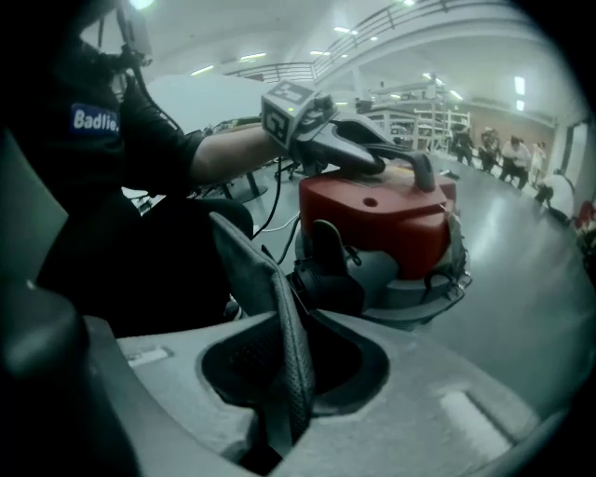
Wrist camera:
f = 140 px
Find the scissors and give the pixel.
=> scissors not visible
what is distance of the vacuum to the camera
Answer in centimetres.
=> 10.4 centimeters
